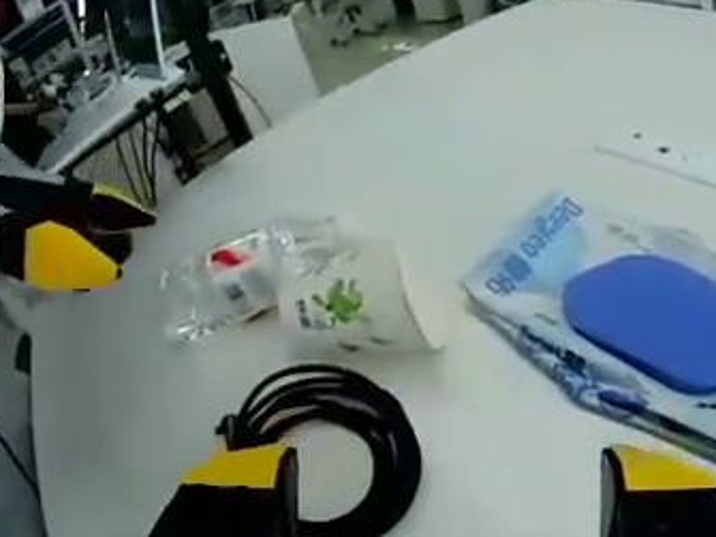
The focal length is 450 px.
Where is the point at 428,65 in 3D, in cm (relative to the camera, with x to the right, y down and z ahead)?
(10.2, -31.8, 64.9)

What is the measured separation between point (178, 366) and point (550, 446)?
0.272 m

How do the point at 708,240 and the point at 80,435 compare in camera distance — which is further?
the point at 80,435

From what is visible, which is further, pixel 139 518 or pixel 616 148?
pixel 616 148

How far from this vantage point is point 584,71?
47.4 centimetres

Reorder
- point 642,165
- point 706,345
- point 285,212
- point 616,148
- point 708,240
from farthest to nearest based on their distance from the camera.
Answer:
1. point 285,212
2. point 616,148
3. point 642,165
4. point 708,240
5. point 706,345

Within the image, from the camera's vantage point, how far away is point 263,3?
15.208 feet

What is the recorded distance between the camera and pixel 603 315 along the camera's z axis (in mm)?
216

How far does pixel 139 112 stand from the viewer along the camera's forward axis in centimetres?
48.8

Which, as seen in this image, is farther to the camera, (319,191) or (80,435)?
(319,191)

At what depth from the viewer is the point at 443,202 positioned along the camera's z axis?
36.6 cm

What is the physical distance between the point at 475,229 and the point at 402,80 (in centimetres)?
39.4

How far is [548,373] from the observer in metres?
0.221

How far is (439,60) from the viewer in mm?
646

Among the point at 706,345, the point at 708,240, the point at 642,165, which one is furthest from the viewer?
the point at 642,165

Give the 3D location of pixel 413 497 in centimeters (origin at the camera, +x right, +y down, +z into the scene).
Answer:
(2.2, 10.9, 19.4)

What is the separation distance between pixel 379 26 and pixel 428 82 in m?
4.313

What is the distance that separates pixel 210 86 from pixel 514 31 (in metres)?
0.525

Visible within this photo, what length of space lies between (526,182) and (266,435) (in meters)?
0.274

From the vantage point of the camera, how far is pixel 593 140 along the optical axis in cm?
36.0

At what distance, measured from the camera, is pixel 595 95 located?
16.51 inches

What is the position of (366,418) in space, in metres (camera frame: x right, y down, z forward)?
(0.003, 0.080, 0.234)

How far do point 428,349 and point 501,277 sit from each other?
62 mm
